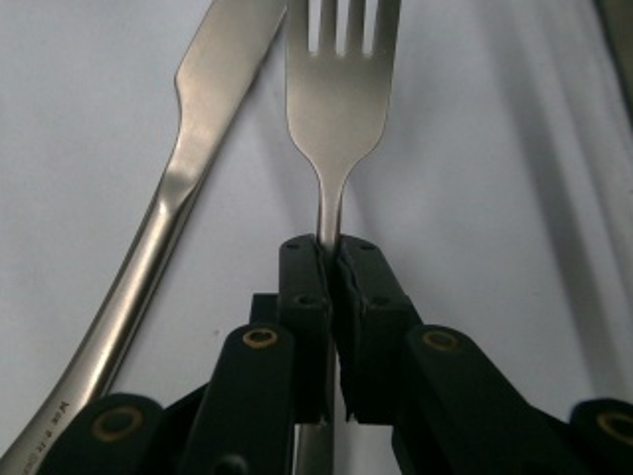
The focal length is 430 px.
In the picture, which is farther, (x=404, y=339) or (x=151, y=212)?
(x=151, y=212)

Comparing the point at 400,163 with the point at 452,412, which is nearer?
the point at 452,412

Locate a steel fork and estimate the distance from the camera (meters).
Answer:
[339,97], 0.092 meters

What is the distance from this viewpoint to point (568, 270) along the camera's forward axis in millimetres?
127

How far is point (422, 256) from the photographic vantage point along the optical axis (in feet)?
0.413

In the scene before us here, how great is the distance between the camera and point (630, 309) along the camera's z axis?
12.8 centimetres

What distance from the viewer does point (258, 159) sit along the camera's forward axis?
0.123 meters

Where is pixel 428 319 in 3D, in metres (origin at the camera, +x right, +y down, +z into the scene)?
(0.032, 0.024, 0.127)

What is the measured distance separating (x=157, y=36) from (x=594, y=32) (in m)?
0.120

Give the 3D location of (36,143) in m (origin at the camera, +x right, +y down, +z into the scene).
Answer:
(-0.084, -0.028, 0.122)

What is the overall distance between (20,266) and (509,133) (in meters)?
0.148

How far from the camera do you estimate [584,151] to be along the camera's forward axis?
125mm

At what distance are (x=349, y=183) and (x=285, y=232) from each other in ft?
0.075

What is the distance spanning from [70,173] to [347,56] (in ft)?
0.288

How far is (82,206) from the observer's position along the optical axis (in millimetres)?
123

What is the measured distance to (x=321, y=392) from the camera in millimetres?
76

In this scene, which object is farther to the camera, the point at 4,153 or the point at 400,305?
the point at 4,153

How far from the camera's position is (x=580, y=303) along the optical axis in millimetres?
128
